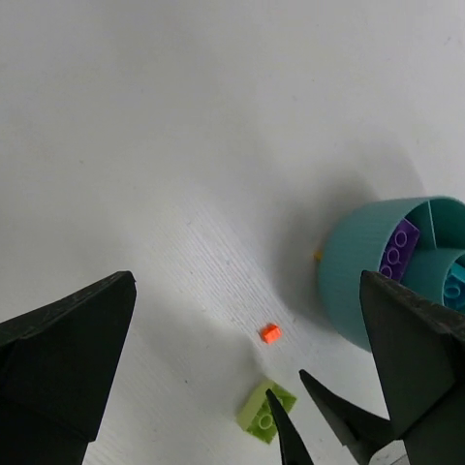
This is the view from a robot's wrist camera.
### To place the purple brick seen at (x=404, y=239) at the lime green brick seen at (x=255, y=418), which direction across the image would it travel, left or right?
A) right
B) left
B

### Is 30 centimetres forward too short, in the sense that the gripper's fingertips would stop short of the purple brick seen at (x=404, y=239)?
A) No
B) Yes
A

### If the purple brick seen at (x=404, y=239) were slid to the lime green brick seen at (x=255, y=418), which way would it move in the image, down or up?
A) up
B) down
B

